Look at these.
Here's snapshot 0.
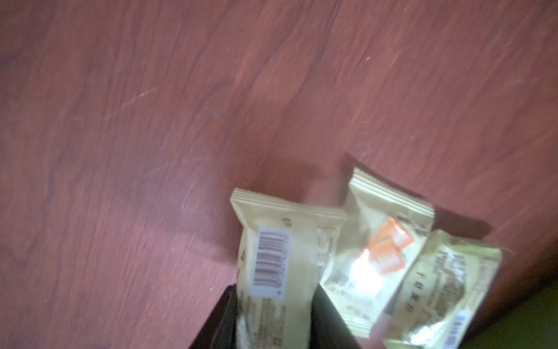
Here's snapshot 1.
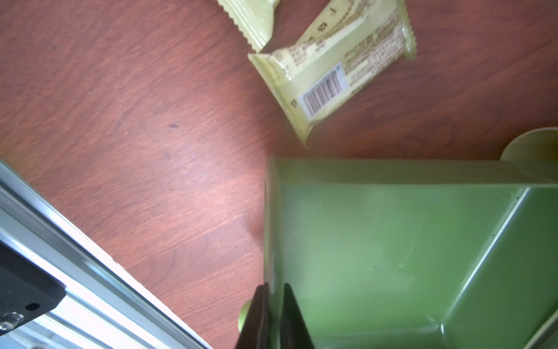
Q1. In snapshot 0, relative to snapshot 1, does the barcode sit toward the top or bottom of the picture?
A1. Bottom

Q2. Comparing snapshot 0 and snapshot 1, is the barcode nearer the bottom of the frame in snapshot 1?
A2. No

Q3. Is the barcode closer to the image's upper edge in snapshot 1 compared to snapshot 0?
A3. Yes

